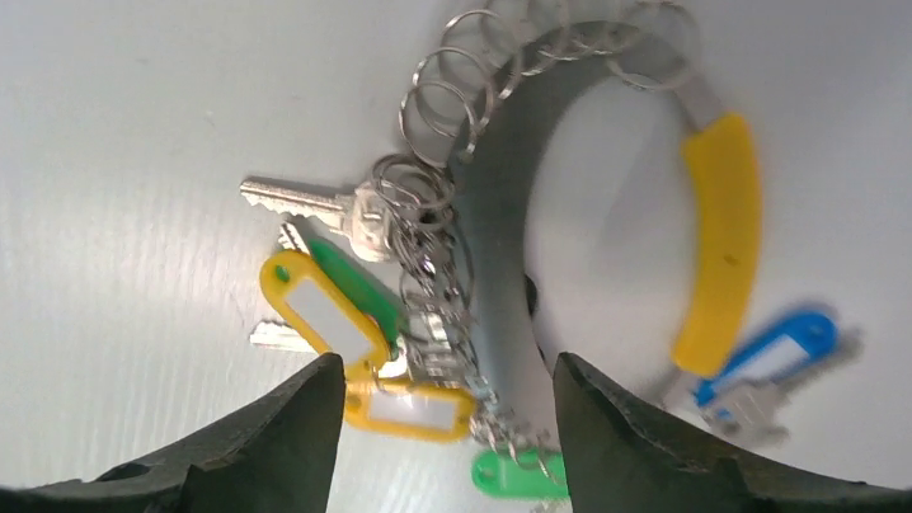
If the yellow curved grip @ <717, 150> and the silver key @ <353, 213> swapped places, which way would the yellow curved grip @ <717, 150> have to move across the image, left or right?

left

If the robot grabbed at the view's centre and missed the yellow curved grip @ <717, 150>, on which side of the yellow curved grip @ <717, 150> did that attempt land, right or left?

left

